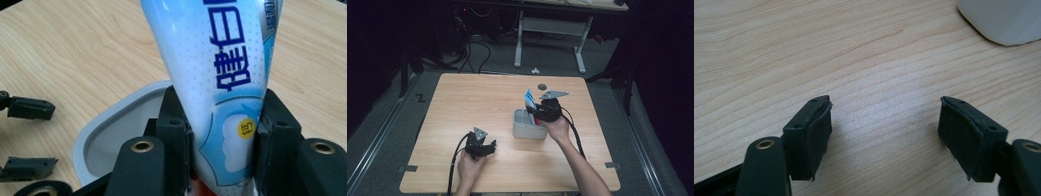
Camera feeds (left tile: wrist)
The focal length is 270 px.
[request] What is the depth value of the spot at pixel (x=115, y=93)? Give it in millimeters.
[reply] 311 mm.
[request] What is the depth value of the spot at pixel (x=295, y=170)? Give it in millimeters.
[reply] 71 mm.
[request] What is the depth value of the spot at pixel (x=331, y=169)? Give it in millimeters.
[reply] 61 mm.
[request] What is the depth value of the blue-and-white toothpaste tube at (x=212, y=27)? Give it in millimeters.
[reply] 65 mm.
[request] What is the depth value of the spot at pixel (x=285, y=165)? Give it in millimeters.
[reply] 75 mm.
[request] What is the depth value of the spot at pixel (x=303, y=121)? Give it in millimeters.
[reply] 257 mm.
